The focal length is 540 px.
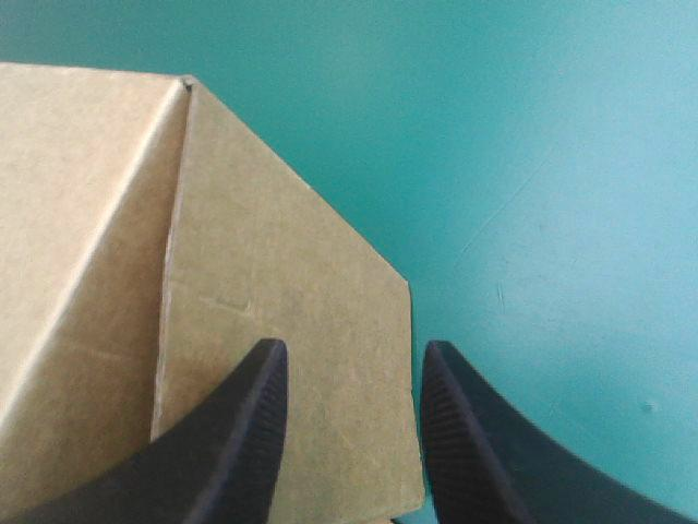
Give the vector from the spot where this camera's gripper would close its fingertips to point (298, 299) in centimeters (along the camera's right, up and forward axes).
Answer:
(-1.5, 1.4, 3.0)

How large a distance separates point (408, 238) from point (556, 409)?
0.11m

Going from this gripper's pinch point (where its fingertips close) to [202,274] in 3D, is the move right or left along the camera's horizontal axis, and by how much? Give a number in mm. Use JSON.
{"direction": "left", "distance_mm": 32}

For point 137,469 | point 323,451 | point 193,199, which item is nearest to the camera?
point 137,469

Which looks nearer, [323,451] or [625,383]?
[323,451]

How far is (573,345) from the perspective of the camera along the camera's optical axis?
0.24 metres

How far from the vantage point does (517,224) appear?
10.34 inches

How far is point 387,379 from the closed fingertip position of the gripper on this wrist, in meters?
0.11

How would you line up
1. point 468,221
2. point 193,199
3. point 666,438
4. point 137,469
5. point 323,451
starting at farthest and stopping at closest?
point 468,221 → point 666,438 → point 323,451 → point 193,199 → point 137,469

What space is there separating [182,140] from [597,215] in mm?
203

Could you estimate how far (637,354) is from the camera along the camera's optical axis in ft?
0.76

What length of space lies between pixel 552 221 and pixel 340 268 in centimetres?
12.2

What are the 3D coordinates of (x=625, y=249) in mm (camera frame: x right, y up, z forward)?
(124, -6, 243)

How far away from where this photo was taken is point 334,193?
0.30 metres

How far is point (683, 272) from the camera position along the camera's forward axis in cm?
23.2

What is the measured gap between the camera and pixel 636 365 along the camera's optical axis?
0.23 metres

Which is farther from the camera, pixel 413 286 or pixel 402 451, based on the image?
pixel 413 286

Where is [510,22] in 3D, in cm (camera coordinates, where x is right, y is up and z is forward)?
(8.5, 11.2, 28.5)

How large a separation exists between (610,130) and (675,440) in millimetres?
137

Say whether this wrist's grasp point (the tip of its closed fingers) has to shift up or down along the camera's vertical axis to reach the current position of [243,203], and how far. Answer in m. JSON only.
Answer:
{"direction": "up", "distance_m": 0.040}

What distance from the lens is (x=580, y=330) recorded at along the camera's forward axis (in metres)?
0.24

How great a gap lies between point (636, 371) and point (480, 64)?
0.17 metres

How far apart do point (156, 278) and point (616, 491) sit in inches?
3.32

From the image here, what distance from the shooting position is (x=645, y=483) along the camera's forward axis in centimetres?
22.2

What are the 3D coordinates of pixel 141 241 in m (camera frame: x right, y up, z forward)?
(-0.040, -0.001, 0.104)

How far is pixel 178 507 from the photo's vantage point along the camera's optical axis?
0.200 feet
